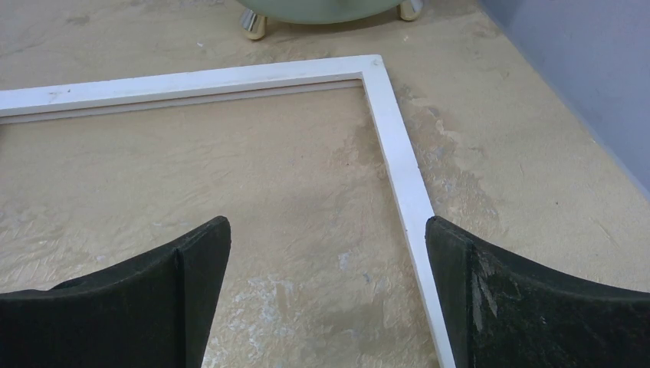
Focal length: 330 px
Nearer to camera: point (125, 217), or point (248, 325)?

point (248, 325)

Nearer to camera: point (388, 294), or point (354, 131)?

point (388, 294)

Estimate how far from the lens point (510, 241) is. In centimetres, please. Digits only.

21.6

